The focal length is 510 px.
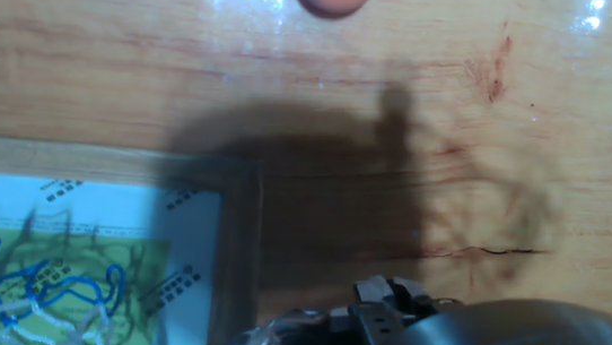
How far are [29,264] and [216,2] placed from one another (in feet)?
0.720

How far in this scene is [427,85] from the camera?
0.408m

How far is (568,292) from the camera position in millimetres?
469

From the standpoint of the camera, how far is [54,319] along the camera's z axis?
30.4cm

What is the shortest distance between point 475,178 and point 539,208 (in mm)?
65

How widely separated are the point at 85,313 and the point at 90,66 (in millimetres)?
180

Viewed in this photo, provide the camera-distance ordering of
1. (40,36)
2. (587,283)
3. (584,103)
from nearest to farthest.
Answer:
1. (40,36)
2. (584,103)
3. (587,283)

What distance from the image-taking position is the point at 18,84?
14.85 inches

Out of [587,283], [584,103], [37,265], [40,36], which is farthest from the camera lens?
[587,283]

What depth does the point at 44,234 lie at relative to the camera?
34.1cm

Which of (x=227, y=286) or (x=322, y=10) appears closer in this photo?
(x=227, y=286)

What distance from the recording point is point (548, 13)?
0.402 m

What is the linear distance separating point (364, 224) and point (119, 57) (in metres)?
0.234

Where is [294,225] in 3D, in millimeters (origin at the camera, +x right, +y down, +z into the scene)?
(-10, 44, 427)

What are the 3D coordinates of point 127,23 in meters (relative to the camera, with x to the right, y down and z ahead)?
(-0.130, -0.109, 0.373)

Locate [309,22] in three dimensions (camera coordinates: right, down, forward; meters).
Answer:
(0.003, -0.113, 0.386)

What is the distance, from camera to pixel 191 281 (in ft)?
1.108

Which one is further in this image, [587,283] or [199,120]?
[587,283]

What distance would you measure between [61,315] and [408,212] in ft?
0.891

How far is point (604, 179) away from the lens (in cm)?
44.4

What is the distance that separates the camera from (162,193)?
375 mm

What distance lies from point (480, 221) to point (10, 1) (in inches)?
15.85

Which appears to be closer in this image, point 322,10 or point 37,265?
point 37,265
